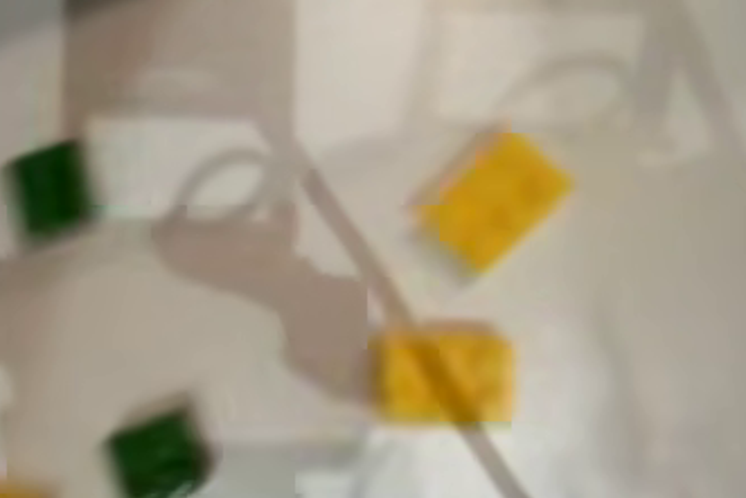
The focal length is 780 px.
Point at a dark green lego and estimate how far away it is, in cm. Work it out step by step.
Pixel: (156, 456)
Endpoints: (116, 476), (205, 444)
Size in the image = √((205 − 116)² + (476 − 444)²) = 95 px
True size ≈ 2.1 cm
Distance = focal length × true size / size in the image = 780 × 2.1 / 95 = 17.2 cm
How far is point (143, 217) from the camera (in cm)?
17.2
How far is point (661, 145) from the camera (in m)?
0.154
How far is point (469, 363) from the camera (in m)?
0.159
